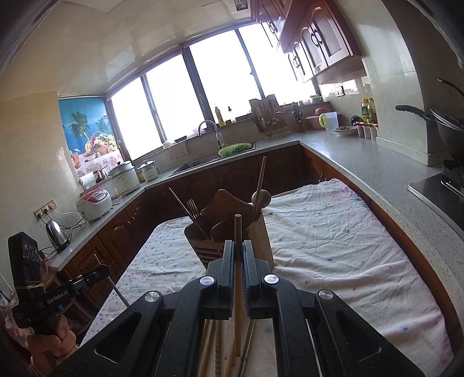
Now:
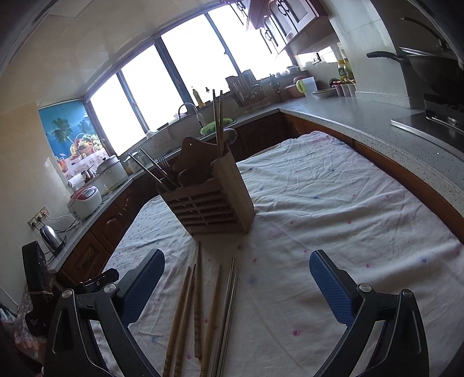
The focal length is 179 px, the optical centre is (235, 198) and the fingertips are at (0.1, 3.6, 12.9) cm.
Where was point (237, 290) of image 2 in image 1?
[255, 336]
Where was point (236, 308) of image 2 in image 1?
[253, 351]
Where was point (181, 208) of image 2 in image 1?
[206, 255]
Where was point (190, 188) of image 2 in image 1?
[221, 244]
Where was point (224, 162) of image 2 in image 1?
[257, 227]
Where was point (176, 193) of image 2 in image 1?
[205, 243]
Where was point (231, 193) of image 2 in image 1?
[259, 254]
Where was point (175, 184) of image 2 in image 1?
[205, 233]
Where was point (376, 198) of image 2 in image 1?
[380, 268]
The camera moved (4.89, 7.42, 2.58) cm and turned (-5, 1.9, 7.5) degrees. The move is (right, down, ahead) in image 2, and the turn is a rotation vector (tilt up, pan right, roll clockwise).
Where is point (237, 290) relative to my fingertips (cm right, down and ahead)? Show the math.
Same point in image 1: (255, 336)
Lens distortion: too large to triangulate
Depth ≈ 22.3 cm
Right of the camera ≈ 0.3 cm
Down from the camera ≈ 12.5 cm
Offset = (right, down, depth) − fingertips = (0.3, 12.5, 22.3) − (0.1, 3.6, 12.9) = (0.2, 8.9, 9.4) cm
If I closed now, would that point be between the fingertips? no
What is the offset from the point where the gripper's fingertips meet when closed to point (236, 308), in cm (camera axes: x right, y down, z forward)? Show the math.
Same point in image 1: (253, 351)
Lens distortion: too large to triangulate
Depth ≈ 19.9 cm
Right of the camera ≈ 0.1 cm
Down from the camera ≈ 14.1 cm
Offset = (right, down, depth) − fingertips = (0.1, 14.1, 19.9) − (0.1, 3.6, 12.9) = (0.0, 10.5, 7.0) cm
If I closed now, would that point be between the fingertips? no
